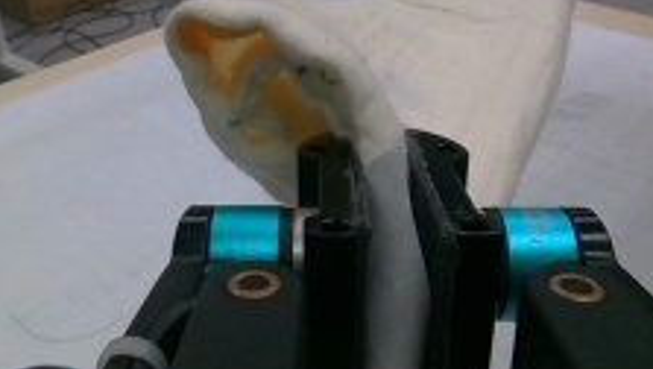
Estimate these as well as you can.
The distance from the camera to the spot at (39, 36) exceeds that to the spot at (525, 291) by 84.2 inches.
Subtracting the depth of the spot at (393, 265) from that of the spot at (244, 188) gives 10.2 inches.
The camera's distance to the spot at (42, 62) is greater than its distance to the spot at (153, 200) by 66.5 inches.
The distance from the camera to the spot at (150, 197) is 13.4 inches.
Measured in 3D, the distance from the spot at (525, 291) to the spot at (39, 36) is 96.0 inches.
